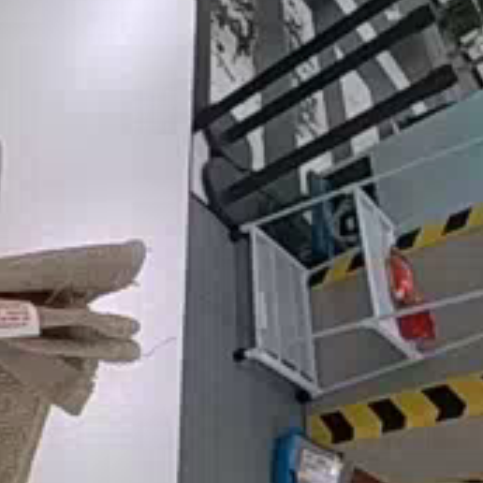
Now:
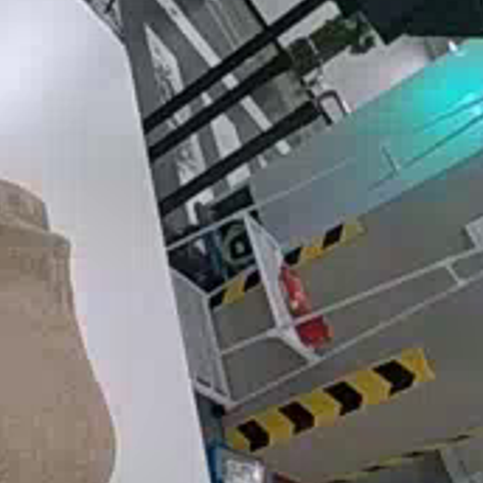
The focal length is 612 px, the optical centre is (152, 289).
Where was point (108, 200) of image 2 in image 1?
[110, 174]
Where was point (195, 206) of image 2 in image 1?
[307, 173]
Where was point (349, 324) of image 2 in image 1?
[461, 323]
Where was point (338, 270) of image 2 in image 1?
[458, 261]
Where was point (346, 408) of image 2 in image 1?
[445, 415]
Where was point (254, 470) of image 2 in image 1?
[331, 465]
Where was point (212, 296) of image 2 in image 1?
[312, 273]
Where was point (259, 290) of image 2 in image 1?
[362, 274]
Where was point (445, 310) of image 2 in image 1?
out of view
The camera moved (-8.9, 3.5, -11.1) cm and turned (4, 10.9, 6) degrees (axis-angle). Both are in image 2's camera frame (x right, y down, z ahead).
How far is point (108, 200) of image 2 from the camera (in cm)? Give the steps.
Match in image 1: (110, 174)
Lens distortion: small
Corrected for the turn = (110, 174) rotated by (-4, -10.9, -6) degrees = (-19, 226)
Disparity in x = -19 - 108 = -127 px
Pixels from centre = -19 - 152 = -171 px
Depth = (focal length * move right - pixels from centre * move ahead) / disparity = (612 * (-8.9) - (-171) * (-11.1)) / (-127) = (-5446.8 - 1898.1) / (-127) = -7344.9 / (-127) = 57.8 cm
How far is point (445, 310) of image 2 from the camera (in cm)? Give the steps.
Match in image 1: out of view, so can't triangulate
Estimated depth ~ 204.2 cm
